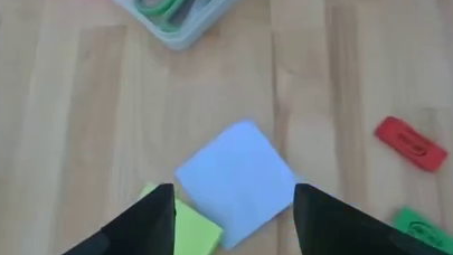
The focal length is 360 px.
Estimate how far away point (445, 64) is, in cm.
28.9
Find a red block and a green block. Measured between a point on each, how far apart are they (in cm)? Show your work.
Red block: at (420, 150), depth ~ 26.8 cm
Green block: at (413, 224), depth ~ 25.5 cm
Offset in the image plane ~ 5.3 cm
Depth offset = 26.8 - 25.5 = 1.3 cm
Distance = sqrt(offset in the image plane**2 + depth offset**2) = sqrt(5.3**2 + 1.3**2) = 5.5 cm
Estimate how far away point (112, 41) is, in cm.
35.0
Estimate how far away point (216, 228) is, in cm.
26.4
